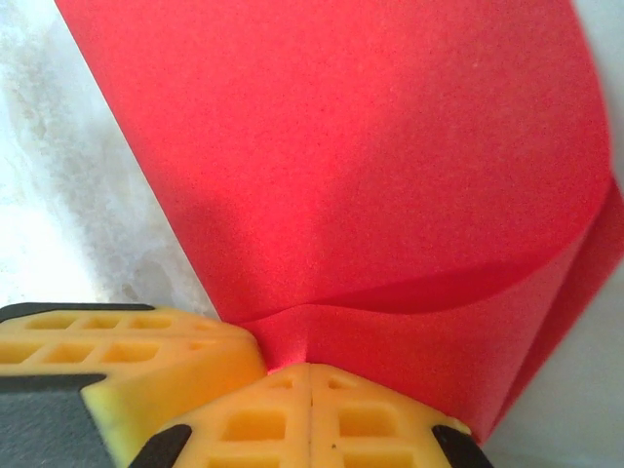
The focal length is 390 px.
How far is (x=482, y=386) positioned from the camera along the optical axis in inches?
2.47

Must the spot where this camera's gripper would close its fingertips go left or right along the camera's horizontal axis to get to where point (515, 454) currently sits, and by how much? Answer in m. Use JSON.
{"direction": "right", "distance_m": 0.034}

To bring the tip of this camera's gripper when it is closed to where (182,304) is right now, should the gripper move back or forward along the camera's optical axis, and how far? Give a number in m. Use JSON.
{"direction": "forward", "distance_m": 0.027}

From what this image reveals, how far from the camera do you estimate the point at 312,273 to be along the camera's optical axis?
0.254 feet

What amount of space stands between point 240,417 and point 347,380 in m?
0.023

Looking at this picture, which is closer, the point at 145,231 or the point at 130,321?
the point at 130,321

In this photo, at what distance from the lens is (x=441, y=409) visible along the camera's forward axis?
0.224ft

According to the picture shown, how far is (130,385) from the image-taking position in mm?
67

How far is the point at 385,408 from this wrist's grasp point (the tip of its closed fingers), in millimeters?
27

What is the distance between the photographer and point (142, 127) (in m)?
0.098

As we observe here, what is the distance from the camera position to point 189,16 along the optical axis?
0.075 metres

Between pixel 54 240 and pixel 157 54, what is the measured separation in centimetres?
13.3

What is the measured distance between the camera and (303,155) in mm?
70

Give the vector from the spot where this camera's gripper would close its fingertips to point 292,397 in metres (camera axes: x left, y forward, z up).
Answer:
(0.005, -0.020, 0.005)

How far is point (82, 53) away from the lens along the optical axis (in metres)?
0.104

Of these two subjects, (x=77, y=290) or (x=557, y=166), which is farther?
(x=77, y=290)

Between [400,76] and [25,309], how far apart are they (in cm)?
10.9

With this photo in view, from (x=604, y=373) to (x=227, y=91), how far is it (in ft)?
0.256

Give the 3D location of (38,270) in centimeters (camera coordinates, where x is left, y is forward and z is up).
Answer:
(15.3, 21.2, -1.8)

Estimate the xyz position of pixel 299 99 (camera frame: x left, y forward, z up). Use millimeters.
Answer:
(2, 66, 24)

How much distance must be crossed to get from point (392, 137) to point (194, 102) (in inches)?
1.85

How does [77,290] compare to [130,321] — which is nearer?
[130,321]

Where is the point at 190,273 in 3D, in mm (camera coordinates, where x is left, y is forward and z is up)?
(35, 111, -10)

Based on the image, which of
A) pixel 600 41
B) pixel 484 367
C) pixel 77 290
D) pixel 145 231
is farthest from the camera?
pixel 77 290

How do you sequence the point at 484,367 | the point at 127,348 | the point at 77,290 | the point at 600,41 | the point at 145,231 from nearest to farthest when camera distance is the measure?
the point at 600,41
the point at 484,367
the point at 127,348
the point at 145,231
the point at 77,290

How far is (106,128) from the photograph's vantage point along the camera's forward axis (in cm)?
11.1

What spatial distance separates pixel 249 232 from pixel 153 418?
0.133 ft
